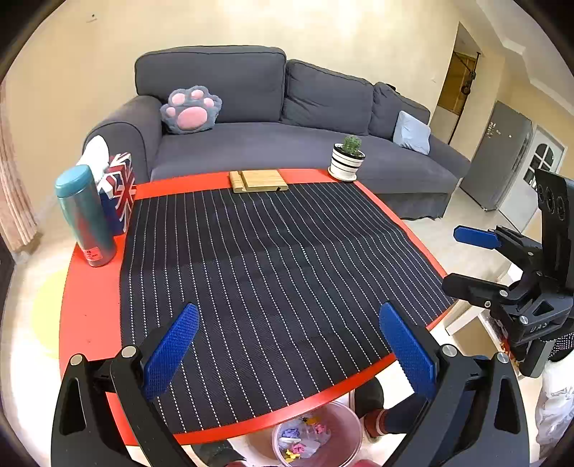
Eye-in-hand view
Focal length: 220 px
Please give distance of the dark pinstriped mat near [269, 269] from the Union Jack tissue box near [120, 190]. [centimeters] Answer: 30.8 centimeters
what is distance of the striped pot near [347, 162] to the camera
[centimeters] Answer: 56.1 centimeters
Does the Union Jack tissue box near [120, 190] fall at a range of less than 17 centimeters from the camera? Return a boolean. Answer: false
What is the distance between the camera and the dark pinstriped mat near [269, 269] in centimeters? Answer: 33.4 centimeters
The spot at [469, 173] is how far from the camera in centimeters? Answer: 244.3 centimeters
